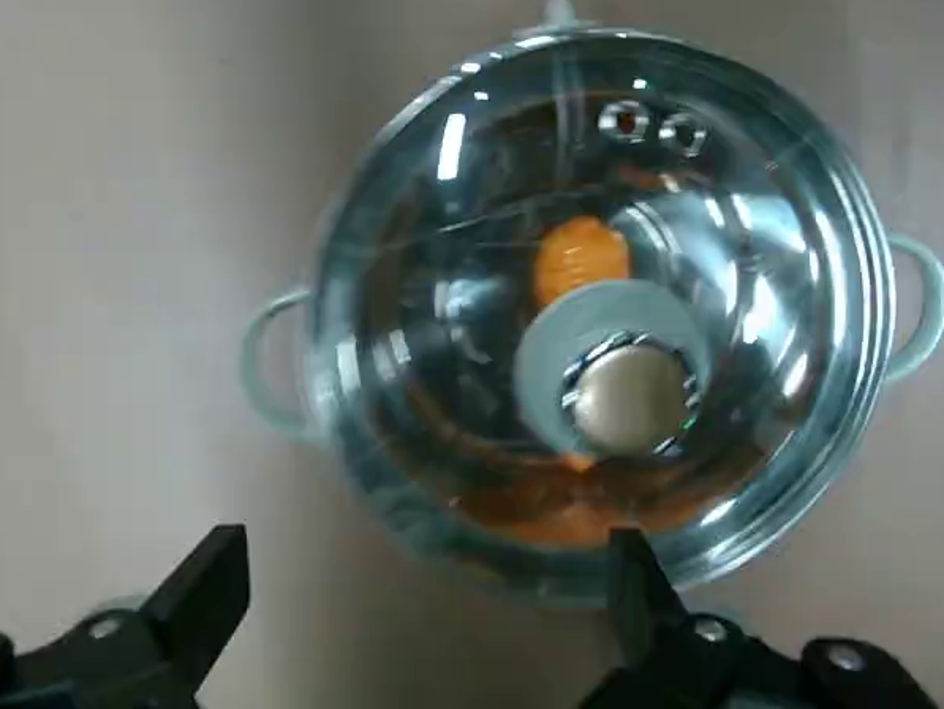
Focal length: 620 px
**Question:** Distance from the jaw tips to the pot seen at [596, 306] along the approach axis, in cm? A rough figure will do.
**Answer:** Looks like 6 centimetres.

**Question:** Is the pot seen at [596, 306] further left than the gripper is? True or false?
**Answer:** False.

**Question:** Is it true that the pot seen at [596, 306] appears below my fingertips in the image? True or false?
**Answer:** False.

